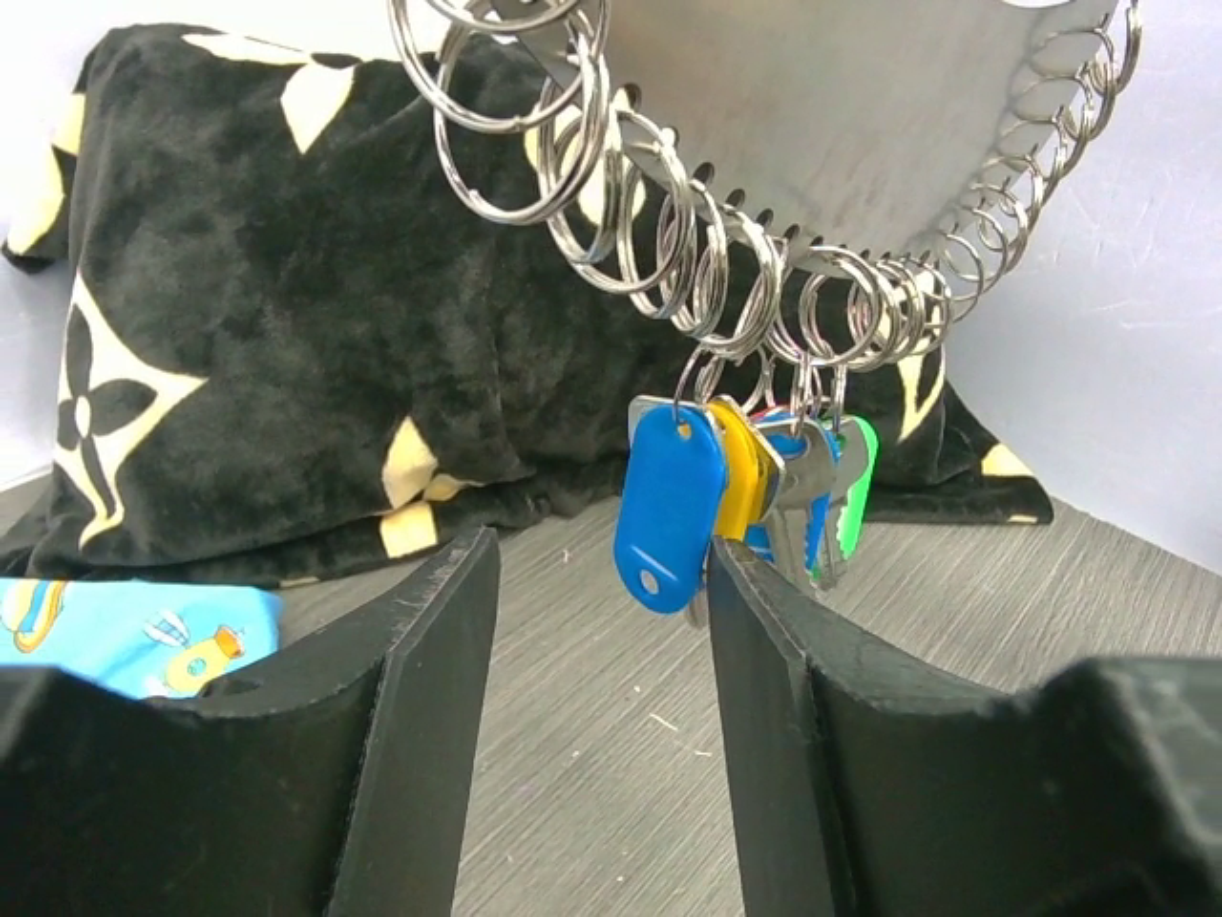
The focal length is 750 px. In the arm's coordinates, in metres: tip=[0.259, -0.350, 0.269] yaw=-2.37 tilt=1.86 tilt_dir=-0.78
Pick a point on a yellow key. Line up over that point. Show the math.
Yellow key: at (749, 486)
Where the gripper would land: below the image
Error right in the image ≈ 0.028 m
Error up in the image ≈ 0.003 m
Image right, in the arm's axes = (cos(yaw), sin(yaw)) = (cos(-2.37), sin(-2.37)) = (-0.717, -0.697)
Image up, in the arm's axes = (-sin(yaw), cos(yaw)) = (0.697, -0.717)
Move = error right * image right + error up * image up = 0.028 * (-0.717, -0.697) + 0.003 * (0.697, -0.717) = (-0.018, -0.022) m
Target = tip + move = (0.259, -0.350) + (-0.018, -0.022) = (0.241, -0.372) m
Length of the move = sqrt((-0.018)^2 + (-0.022)^2) = 0.028 m
Lined up before moving (within 0.02 m)? 0.028 >= 0.02, so no
